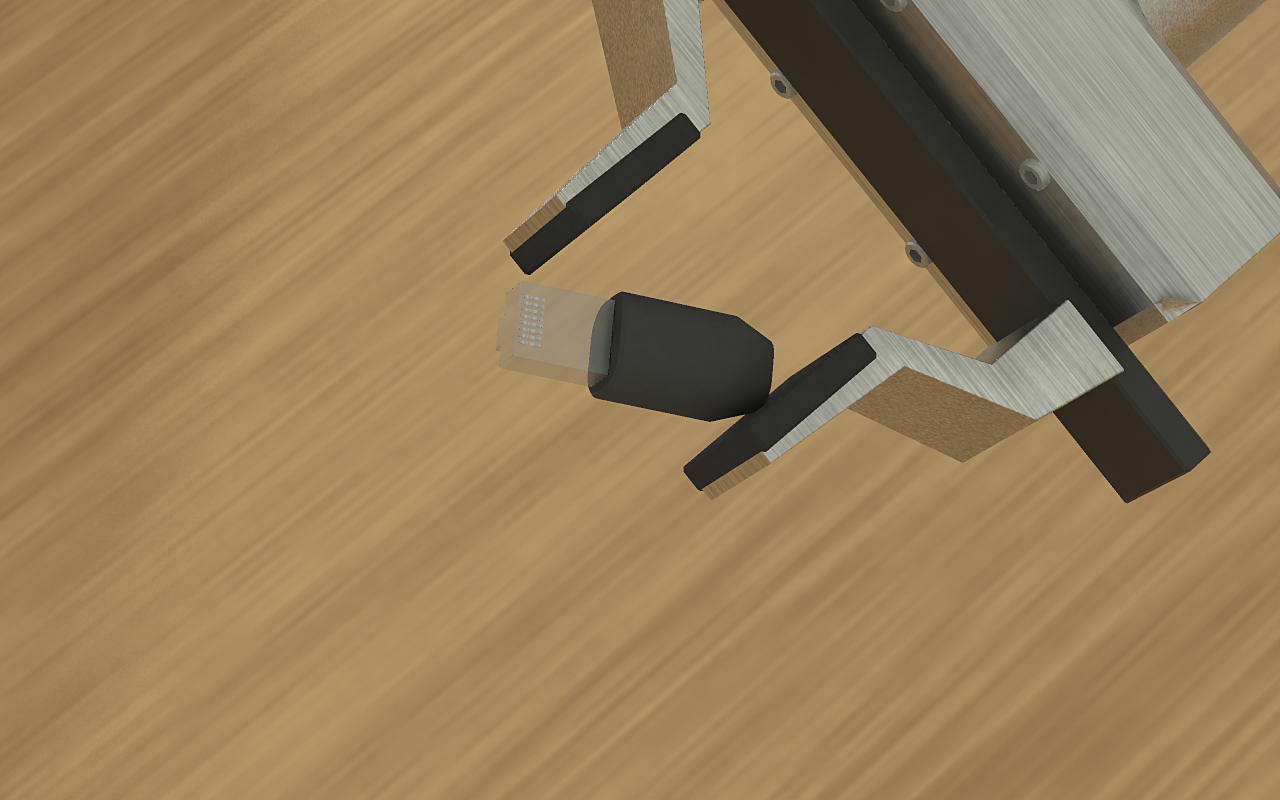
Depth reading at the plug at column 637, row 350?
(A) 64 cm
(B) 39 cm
A
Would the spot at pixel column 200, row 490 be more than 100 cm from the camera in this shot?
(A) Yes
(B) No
B
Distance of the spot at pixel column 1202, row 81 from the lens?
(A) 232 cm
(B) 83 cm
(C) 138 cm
B
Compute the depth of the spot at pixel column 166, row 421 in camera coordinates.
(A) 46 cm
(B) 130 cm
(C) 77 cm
C
